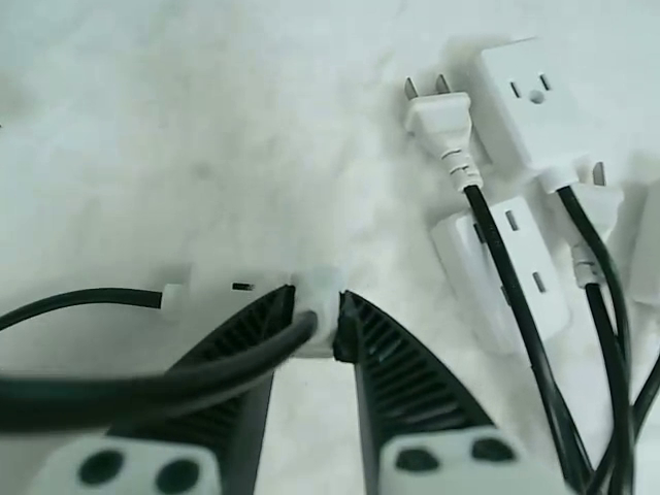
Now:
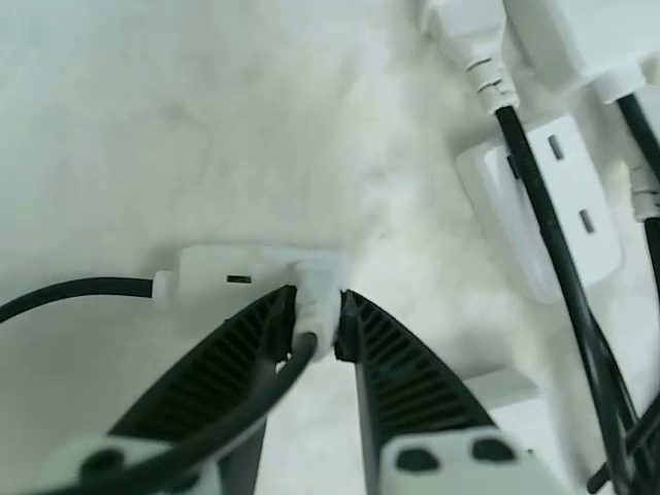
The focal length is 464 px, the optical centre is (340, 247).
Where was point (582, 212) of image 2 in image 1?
[534, 274]
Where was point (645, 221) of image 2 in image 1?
[585, 286]
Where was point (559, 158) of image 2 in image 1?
[515, 229]
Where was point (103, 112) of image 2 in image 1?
[139, 165]
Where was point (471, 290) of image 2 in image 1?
[444, 344]
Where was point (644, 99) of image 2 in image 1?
[577, 192]
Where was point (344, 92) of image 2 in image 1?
[343, 169]
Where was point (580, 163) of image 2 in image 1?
[532, 235]
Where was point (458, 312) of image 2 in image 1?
hidden
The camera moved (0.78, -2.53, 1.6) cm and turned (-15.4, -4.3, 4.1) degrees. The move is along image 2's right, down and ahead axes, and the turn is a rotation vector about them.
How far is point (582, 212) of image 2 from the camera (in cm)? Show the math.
In image 1: (534, 274)
Lens distortion: small
Without the rotation = (534, 274) rotated by (15.4, 4.3, -4.1) degrees = (579, 130)
Disparity in y = 130 - 212 = -82 px
Pixels from centre = 130 - 247 = -117 px
Depth = (focal length * move down - pixels from centre * move ahead) / disparity = (464 * (-2.53) - (-117) * 1.6) / (-82) = (-1173.92 - (-187.2)) / (-82) = -986.72 / (-82) = 12.0 cm
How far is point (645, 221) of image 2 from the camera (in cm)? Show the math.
In image 1: (585, 286)
Lens distortion: small
Without the rotation = (585, 286) rotated by (15.4, 4.3, -4.1) degrees = (635, 139)
Disparity in y = 139 - 221 = -82 px
Pixels from centre = 139 - 247 = -108 px
Depth = (focal length * move down - pixels from centre * move ahead) / disparity = (464 * (-2.53) - (-108) * 1.6) / (-82) = (-1173.92 - (-172.8)) / (-82) = -1001.12 / (-82) = 12.2 cm
